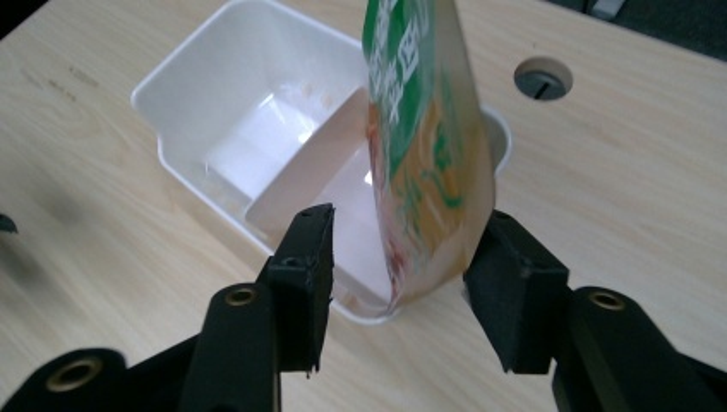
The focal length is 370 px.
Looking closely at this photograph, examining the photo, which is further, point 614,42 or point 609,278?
point 614,42

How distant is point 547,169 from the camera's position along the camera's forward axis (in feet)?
0.973

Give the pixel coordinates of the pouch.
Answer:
(429, 155)

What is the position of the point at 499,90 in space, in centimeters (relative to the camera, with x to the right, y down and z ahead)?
(12.1, -10.2, 32.8)

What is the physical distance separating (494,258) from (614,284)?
0.767ft

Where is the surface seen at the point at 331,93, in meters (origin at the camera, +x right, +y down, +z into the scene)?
(-0.028, -0.100, 0.331)

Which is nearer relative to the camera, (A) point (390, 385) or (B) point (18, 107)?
(A) point (390, 385)

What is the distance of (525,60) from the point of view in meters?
0.337

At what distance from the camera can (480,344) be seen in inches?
10.04

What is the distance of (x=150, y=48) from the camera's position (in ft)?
1.322

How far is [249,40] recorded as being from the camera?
0.304 m

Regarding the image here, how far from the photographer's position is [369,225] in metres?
0.295

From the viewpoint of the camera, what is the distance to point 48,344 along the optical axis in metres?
0.295

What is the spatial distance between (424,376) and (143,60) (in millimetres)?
414

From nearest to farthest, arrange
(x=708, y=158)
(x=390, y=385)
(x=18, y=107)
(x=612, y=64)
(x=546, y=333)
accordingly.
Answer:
1. (x=546, y=333)
2. (x=390, y=385)
3. (x=708, y=158)
4. (x=612, y=64)
5. (x=18, y=107)

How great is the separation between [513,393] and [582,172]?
0.174 m

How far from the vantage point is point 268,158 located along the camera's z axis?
0.332 m

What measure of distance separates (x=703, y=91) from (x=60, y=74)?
62.0 cm
